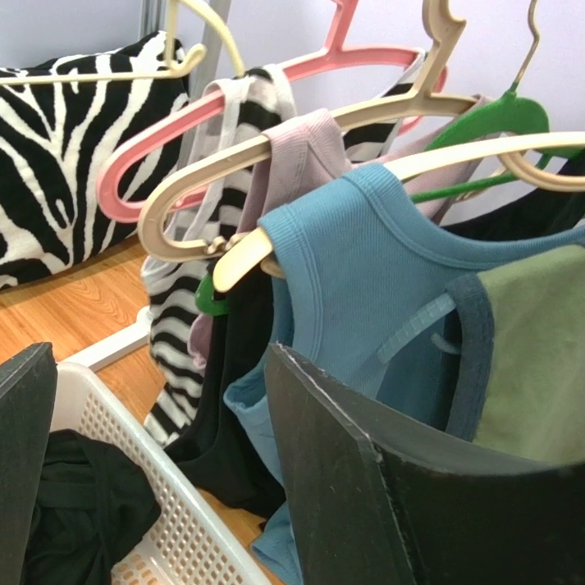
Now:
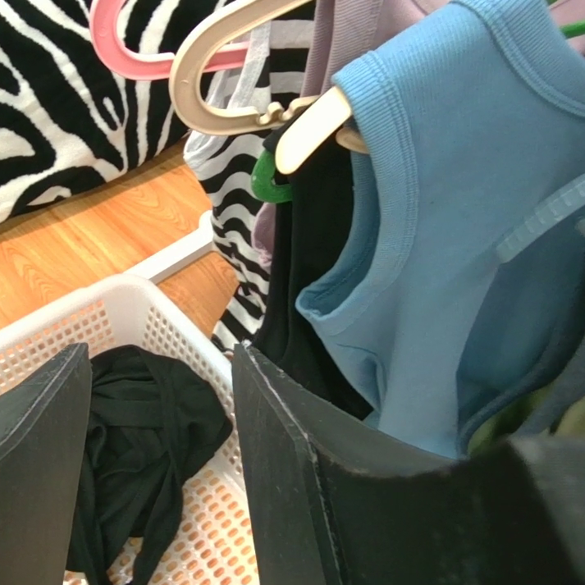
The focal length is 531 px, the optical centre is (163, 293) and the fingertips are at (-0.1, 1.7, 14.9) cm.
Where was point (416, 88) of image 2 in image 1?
[319, 234]
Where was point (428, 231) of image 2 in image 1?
[331, 339]
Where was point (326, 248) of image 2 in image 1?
[249, 353]
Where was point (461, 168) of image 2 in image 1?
[353, 292]
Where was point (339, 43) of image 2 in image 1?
[272, 194]
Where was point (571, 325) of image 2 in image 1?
[437, 417]
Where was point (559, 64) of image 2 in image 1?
[416, 225]
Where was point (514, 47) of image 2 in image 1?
[384, 211]
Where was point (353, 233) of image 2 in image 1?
[272, 339]
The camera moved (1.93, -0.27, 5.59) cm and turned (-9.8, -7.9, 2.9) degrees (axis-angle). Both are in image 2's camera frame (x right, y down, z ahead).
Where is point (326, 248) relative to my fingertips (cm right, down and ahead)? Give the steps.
Same point in image 1: (249, 353)
Lens distortion: small
Corrected for the turn = (249, 353) rotated by (9.8, 7.9, -2.9) degrees = (327, 256)
Parallax in y = 256 - 248 = 8 px, too small to triangulate
Depth: about 33.2 cm
Right of the camera = (x - centre x) * depth / focal length = (326 - 163) * 33.2 / 531 = 10.2 cm
Down from the camera = (y - centre y) * depth / focal length = (248 - 293) * 33.2 / 531 = -2.8 cm
From the fingertips = (right, down, depth) - fingertips = (10.2, -2.8, 33.2) - (-0.1, 1.7, 14.9) = (10.3, -4.5, 18.3) cm
Would the fingertips close on that exact spot? no
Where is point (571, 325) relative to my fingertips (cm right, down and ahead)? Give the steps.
Same point in image 1: (437, 417)
Lens distortion: small
Corrected for the turn = (437, 417) rotated by (9.8, 7.9, -2.9) degrees = (534, 314)
Parallax in x = 534 - 571 = -37 px
Pixels from centre = 534 - 163 = 371 px
Depth = (focal length * move right - pixels from centre * move ahead) / parallax = (531 * 1.93 - 371 * 5.59) / (-37) = (1024.83 - 2073.89) / (-37) = -1049.06 / (-37) = 28.4 cm
Right of the camera: about 22.2 cm
Down from the camera: about 1.7 cm
From the fingertips = (right, down, depth) - fingertips = (22.2, 1.7, 28.4) - (-0.1, 1.7, 14.9) = (22.3, 0.0, 13.5) cm
Would the fingertips close on that exact spot? no
